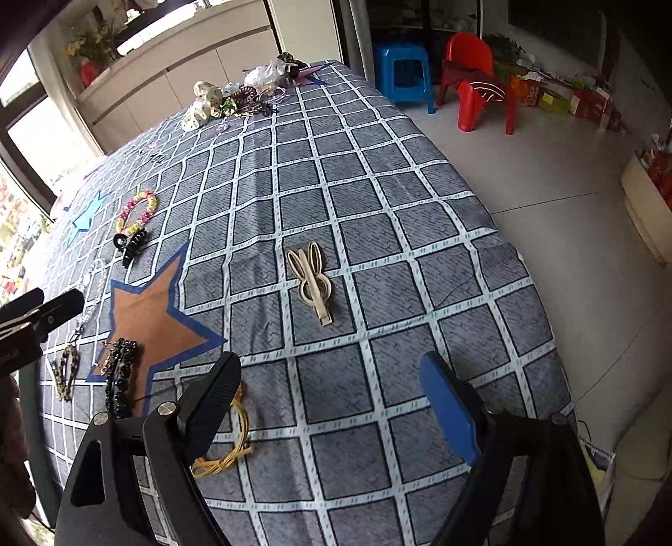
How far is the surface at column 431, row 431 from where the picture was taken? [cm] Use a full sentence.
The camera is separated from the surface at column 431, row 431 by 10.7 centimeters.
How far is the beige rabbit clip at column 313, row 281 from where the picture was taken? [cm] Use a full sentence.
The camera is separated from the beige rabbit clip at column 313, row 281 by 15.0 centimeters.
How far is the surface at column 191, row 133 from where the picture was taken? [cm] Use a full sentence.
The camera is separated from the surface at column 191, row 133 by 30.6 centimeters.
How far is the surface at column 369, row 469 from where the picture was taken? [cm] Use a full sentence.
The camera is separated from the surface at column 369, row 469 by 10.2 centimeters.
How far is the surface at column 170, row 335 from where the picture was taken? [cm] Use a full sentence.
The camera is separated from the surface at column 170, row 335 by 15.3 centimeters.
